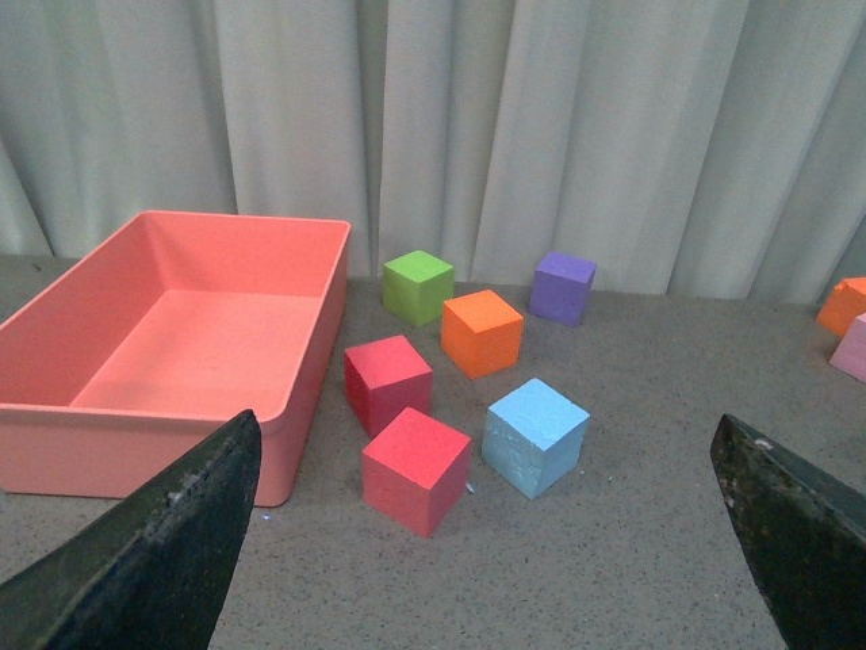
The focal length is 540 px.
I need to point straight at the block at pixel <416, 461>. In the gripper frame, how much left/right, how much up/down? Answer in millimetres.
22 millimetres to the left, then 204 millimetres down.
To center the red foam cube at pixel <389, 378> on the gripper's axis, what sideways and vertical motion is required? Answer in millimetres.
46 millimetres to the left, then 194 millimetres down.
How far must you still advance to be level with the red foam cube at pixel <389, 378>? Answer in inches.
11.7 inches.
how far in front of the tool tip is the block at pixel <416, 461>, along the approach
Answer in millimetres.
209 millimetres.
